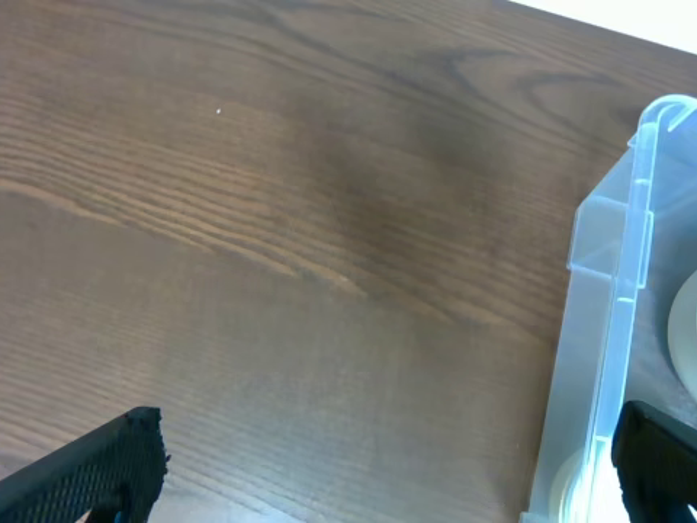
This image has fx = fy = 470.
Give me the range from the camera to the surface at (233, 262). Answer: Around 40.4 centimetres.
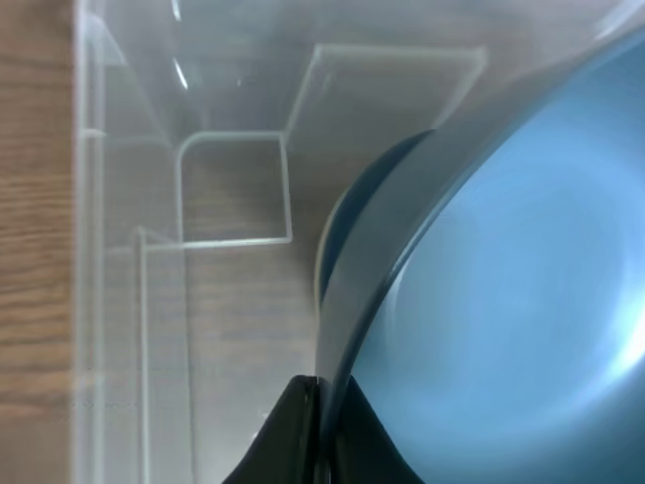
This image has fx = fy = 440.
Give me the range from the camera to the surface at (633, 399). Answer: Around 15.8 centimetres.
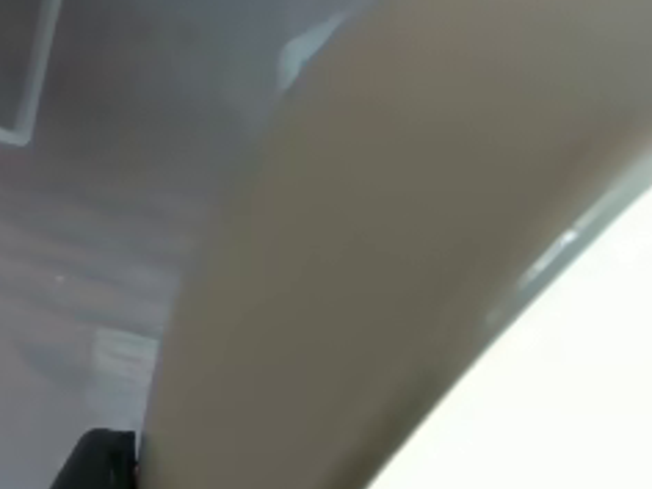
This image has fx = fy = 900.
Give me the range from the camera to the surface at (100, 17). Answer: Around 28.5 centimetres.
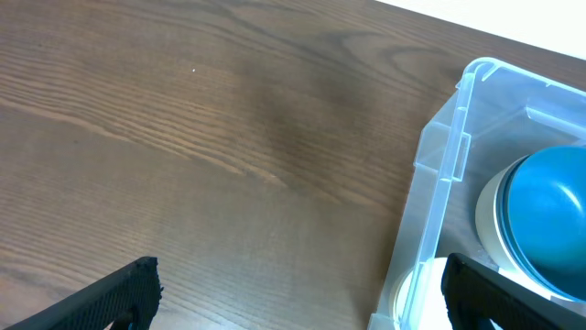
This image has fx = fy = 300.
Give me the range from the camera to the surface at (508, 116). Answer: Around 36.6 centimetres.
